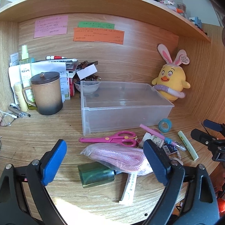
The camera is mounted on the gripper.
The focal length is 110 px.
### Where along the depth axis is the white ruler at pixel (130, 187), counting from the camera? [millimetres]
146 mm.

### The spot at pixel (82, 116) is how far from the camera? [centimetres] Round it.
21 cm.

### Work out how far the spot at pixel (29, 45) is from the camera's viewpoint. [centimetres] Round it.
28 cm.

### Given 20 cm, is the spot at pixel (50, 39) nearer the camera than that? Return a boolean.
False

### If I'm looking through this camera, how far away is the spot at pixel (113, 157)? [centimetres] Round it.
15 cm.

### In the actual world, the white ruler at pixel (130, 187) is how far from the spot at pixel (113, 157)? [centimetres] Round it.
7 cm.

